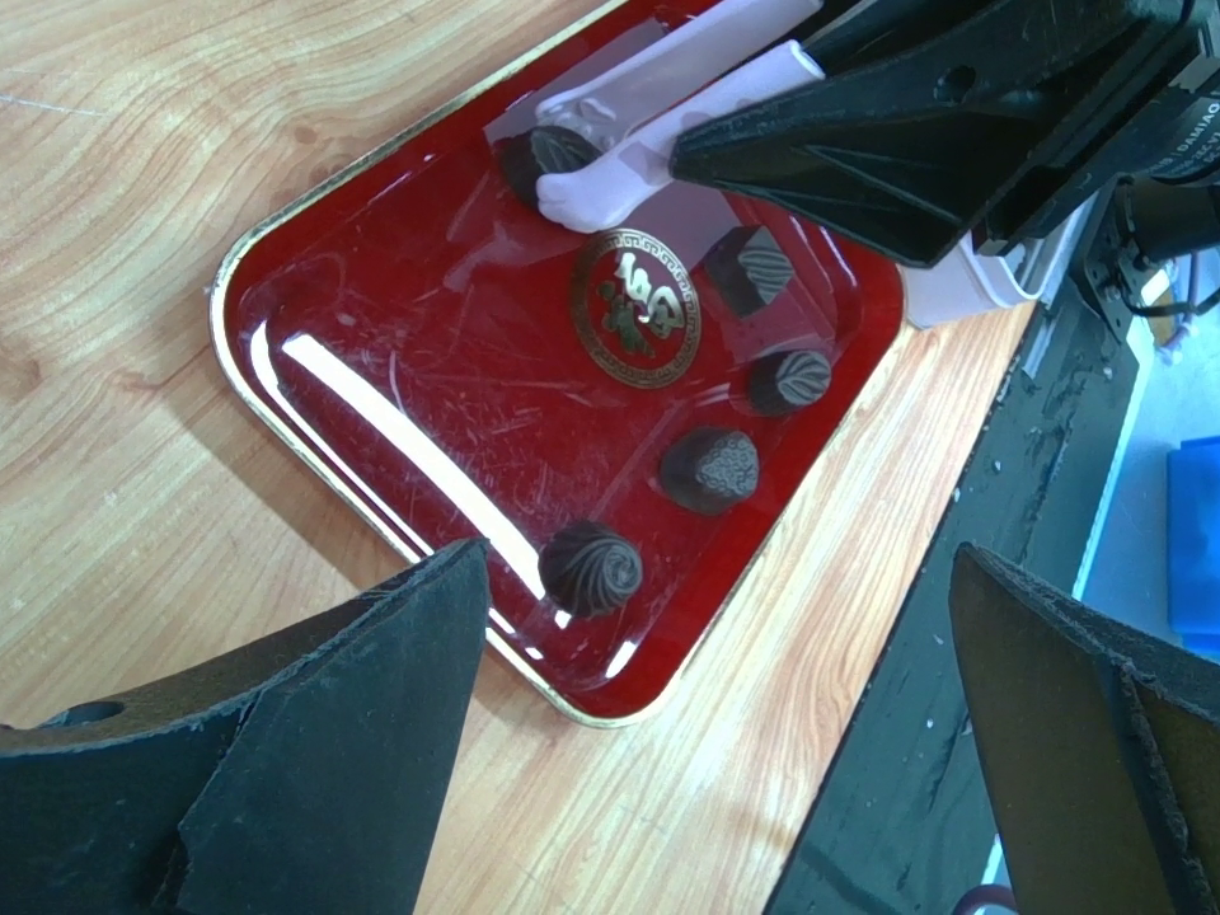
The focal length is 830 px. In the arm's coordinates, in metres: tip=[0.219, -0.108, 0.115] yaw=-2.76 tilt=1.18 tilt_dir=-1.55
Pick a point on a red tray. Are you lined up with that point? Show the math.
Red tray: at (426, 360)
Where the gripper would land, going straight down: (463, 583)
Offset right in the image: about -0.016 m
Offset up in the image: about 0.061 m
Image right, in the arm's axes = (cos(yaw), sin(yaw)) = (cos(-2.76), sin(-2.76)) = (-0.928, -0.372)
Image up, in the arm's axes = (-sin(yaw), cos(yaw)) = (0.372, -0.928)
Move = offset right * image right + offset up * image up = -0.016 * (-0.928, -0.372) + 0.061 * (0.372, -0.928) = (0.038, -0.051) m
Goal = tip + move = (0.219, -0.108) + (0.038, -0.051) = (0.257, -0.159) m
Length of the move = sqrt(0.038^2 + (-0.051)^2) = 0.064 m
Lined up (within 0.02 m)? 0.064 >= 0.02, so no
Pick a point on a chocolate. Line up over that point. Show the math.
Chocolate: at (590, 563)
Where the gripper would land, going straight down: (463, 583)
Offset right in the image: about 0.032 m
Offset up in the image: about 0.007 m
Image right, in the arm's axes = (cos(yaw), sin(yaw)) = (cos(-2.76), sin(-2.76)) = (-0.928, -0.372)
Image up, in the arm's axes = (-sin(yaw), cos(yaw)) = (0.372, -0.928)
Move = offset right * image right + offset up * image up = 0.032 * (-0.928, -0.372) + 0.007 * (0.372, -0.928) = (-0.027, -0.018) m
Goal = tip + move = (0.219, -0.108) + (-0.027, -0.018) = (0.192, -0.126) m
Length of the move = sqrt((-0.027)^2 + (-0.018)^2) = 0.032 m
Lined up to begin with (within 0.02 m)? 0.032 >= 0.02, so no
